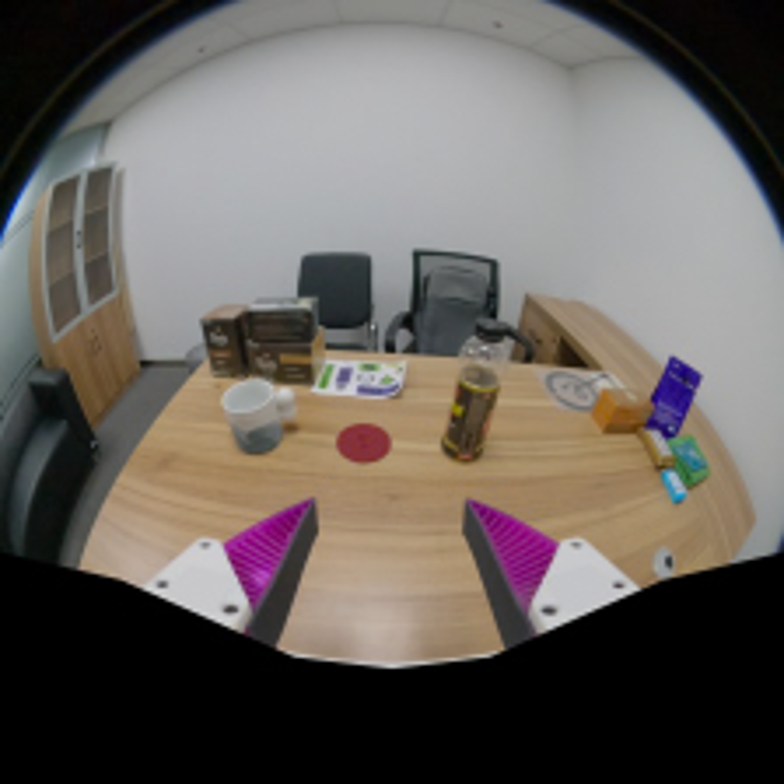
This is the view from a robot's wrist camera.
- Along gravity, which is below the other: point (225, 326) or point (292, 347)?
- Point (292, 347).
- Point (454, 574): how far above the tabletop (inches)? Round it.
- 0in.
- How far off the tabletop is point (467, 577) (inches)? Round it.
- 0in.
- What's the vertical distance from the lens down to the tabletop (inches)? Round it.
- 14in.
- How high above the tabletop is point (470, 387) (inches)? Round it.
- 5in.
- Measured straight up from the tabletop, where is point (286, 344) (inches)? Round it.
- 4in.
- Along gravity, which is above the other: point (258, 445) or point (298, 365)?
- Point (298, 365).
